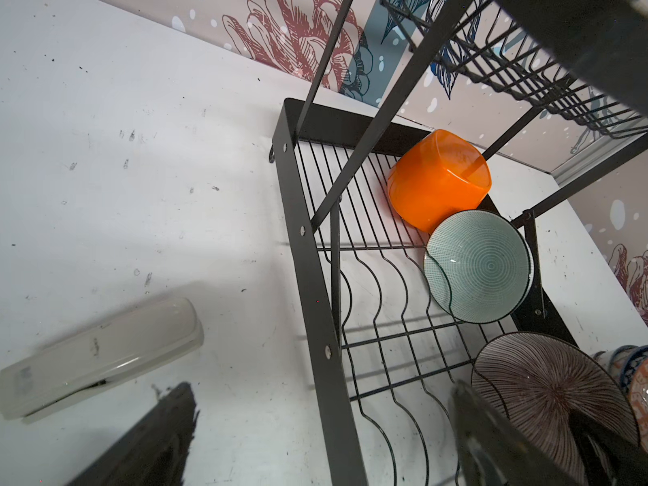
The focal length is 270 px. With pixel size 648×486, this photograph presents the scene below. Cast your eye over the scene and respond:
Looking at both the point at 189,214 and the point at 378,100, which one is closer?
the point at 189,214

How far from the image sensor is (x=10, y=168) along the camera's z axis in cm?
22.1

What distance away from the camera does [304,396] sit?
9.07 inches

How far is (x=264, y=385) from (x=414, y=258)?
230mm

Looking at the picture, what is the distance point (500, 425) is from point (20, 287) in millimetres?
285

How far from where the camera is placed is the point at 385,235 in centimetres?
35.1

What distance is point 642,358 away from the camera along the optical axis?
274mm

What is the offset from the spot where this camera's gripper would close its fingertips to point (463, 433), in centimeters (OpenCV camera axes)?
(4.5, 0.7, -0.9)

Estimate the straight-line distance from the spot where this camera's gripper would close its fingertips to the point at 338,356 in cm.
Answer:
8.6

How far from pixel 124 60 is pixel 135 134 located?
117 mm

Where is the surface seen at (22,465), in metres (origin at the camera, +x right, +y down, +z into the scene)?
(-0.171, 0.118, 0.155)

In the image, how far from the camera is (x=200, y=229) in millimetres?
262

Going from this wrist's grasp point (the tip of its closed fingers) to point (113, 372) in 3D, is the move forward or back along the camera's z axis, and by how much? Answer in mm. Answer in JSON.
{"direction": "forward", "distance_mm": 67}

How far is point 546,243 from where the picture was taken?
0.522 metres

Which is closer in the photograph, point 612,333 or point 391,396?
point 391,396

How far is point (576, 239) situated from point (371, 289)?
0.556 m

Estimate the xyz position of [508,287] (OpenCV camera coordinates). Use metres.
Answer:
(0.185, 0.042, 0.278)

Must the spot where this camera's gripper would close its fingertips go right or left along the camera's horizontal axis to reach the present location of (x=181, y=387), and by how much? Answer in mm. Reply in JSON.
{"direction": "left", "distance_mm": 44}

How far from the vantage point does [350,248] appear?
1.053 feet

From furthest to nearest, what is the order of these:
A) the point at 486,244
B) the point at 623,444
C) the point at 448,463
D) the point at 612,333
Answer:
1. the point at 612,333
2. the point at 486,244
3. the point at 448,463
4. the point at 623,444

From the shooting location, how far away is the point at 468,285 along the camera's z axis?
0.314 metres

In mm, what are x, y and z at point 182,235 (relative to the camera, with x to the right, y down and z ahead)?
(-132, -7, 253)

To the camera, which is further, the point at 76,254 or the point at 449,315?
the point at 449,315

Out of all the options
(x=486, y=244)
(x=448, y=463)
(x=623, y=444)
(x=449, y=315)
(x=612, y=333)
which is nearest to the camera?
(x=623, y=444)

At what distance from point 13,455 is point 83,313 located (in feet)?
0.254

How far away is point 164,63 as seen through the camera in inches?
13.73

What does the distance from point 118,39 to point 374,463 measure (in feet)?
1.709
